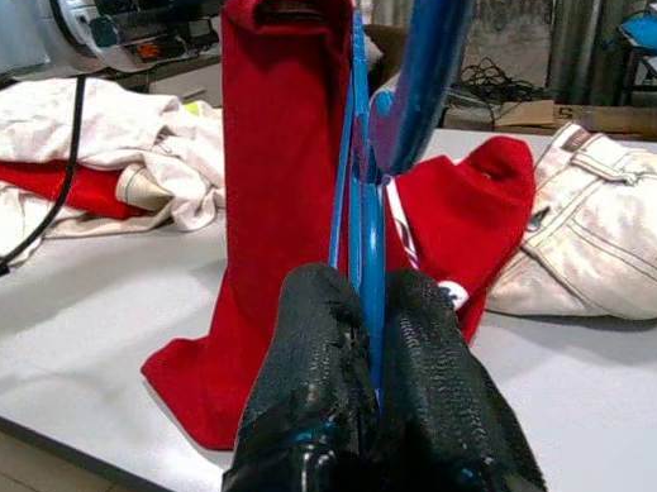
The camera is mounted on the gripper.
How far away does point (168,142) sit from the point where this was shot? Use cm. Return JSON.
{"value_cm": 59.9}
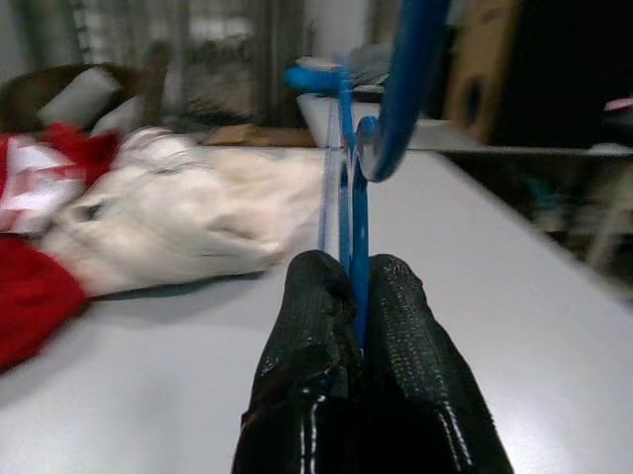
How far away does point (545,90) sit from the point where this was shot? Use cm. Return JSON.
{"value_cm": 81.1}
